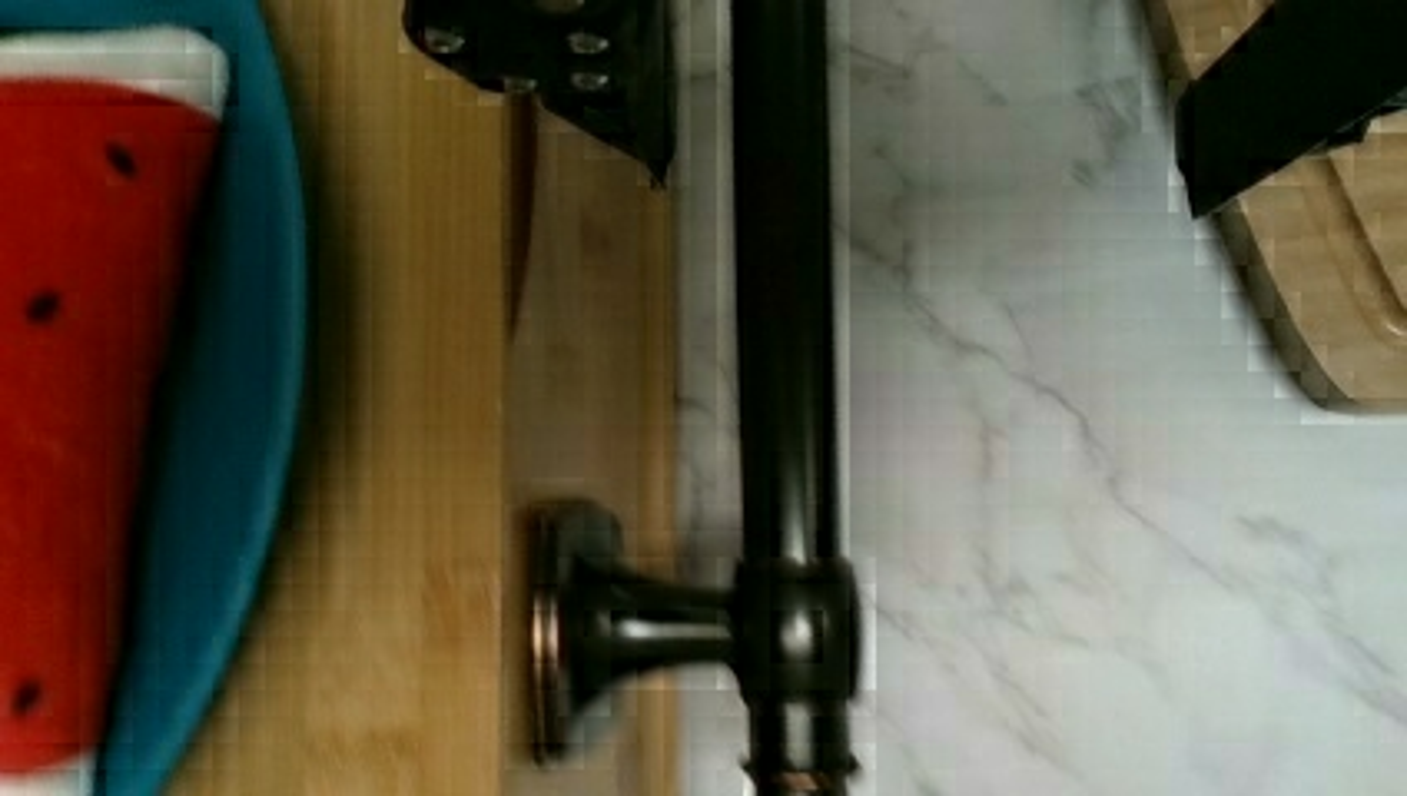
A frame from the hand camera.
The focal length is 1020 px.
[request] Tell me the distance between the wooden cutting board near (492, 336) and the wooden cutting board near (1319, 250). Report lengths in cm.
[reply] 21.0 centimetres.
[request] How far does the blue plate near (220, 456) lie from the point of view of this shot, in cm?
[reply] 17.2 centimetres.
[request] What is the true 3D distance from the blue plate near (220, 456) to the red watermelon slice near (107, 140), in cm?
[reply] 5.3 centimetres.
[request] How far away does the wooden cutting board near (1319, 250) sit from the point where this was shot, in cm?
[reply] 26.1 centimetres.
